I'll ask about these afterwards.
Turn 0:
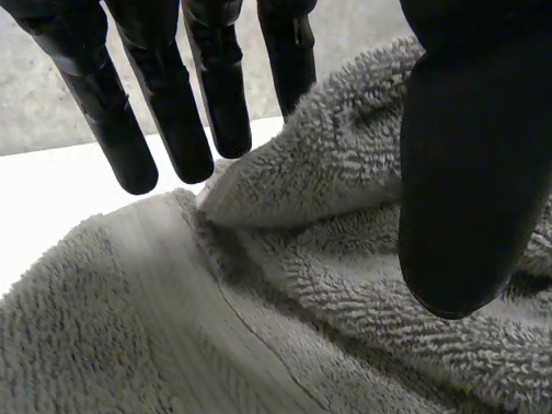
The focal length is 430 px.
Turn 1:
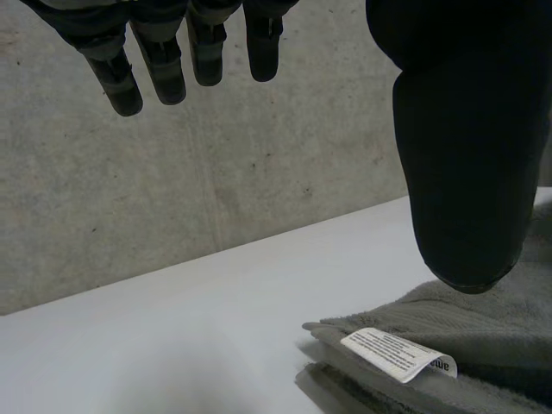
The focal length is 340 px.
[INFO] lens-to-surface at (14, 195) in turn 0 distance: 41.5 centimetres.
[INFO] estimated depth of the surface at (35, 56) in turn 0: 54.1 centimetres.
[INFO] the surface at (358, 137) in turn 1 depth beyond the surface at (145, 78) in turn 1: 20.3 centimetres.
